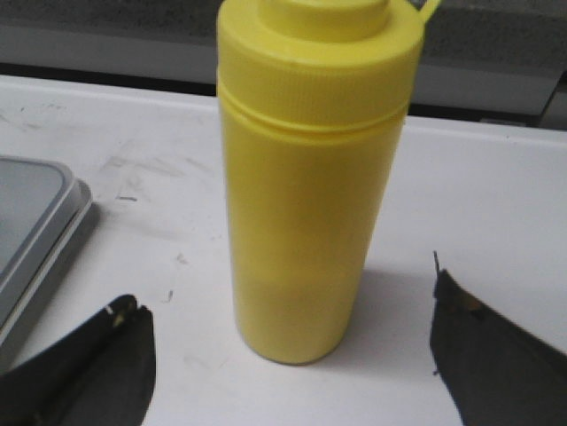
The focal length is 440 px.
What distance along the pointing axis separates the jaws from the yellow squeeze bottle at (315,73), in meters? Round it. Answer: About 0.02 meters.
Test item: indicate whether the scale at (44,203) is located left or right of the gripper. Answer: Left, as far as I can tell.
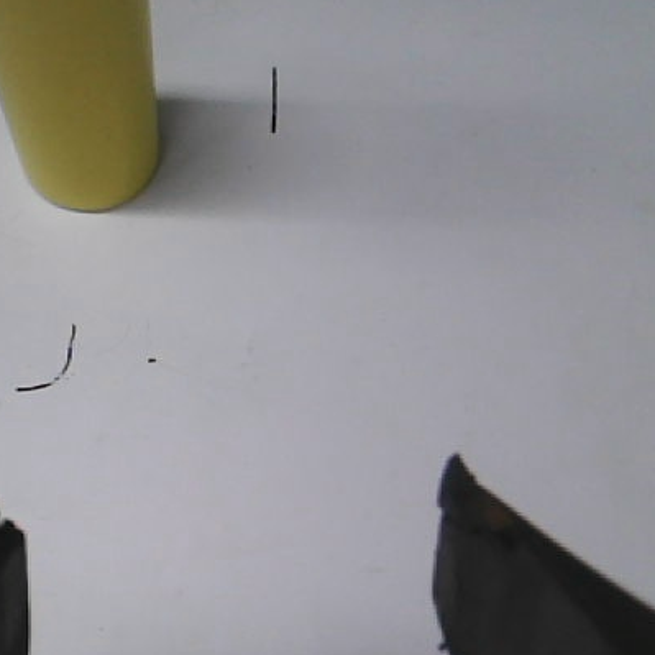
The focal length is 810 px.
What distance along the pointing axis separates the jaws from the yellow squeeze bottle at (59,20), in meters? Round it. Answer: About 0.18 meters.
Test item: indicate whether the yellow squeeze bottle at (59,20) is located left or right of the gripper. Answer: Left, as far as I can tell.
